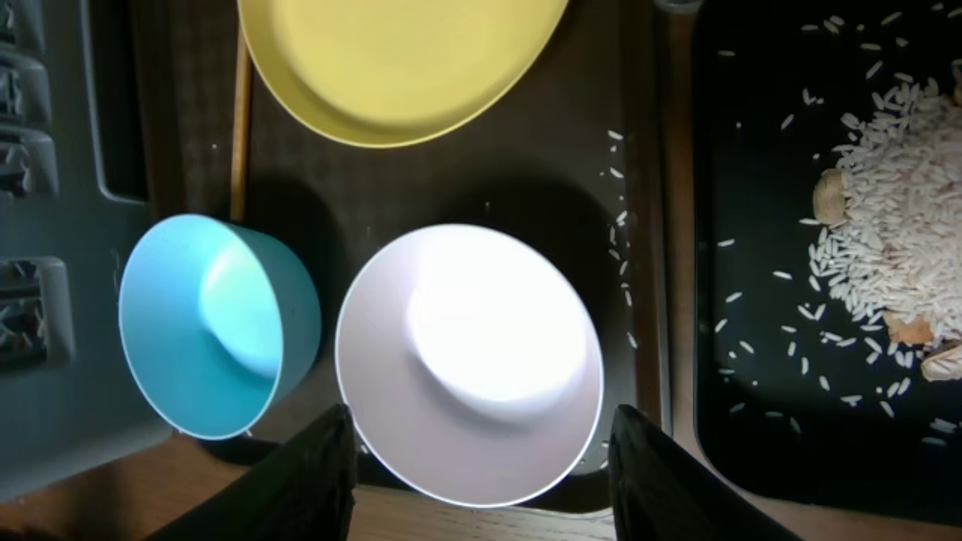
Prompt: If I wanted my jaws lined up with the light blue bowl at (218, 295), how far would I slide sideways? In centimetres, please. No need to be exact. Spell it out.
Response: Left by sixteen centimetres

Prompt: Please state the horizontal and vertical adjustment that aligns the gripper's axis with the yellow plate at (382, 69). In centimetres, please. No need to be exact. Spell it out.
Response: Left by five centimetres and up by six centimetres

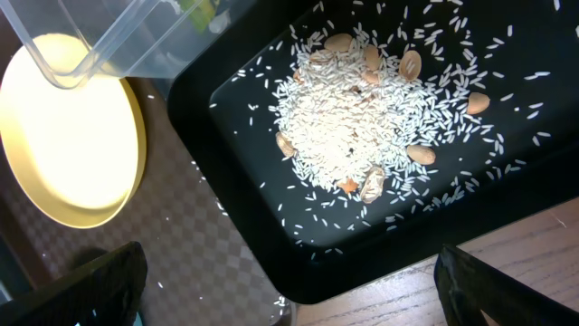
Prompt: If I wanted my jaws lined up with the yellow plate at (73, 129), how far would I slide sideways? In centimetres, please. No need to be exact. Spell it out.
Response: Left by twenty-two centimetres

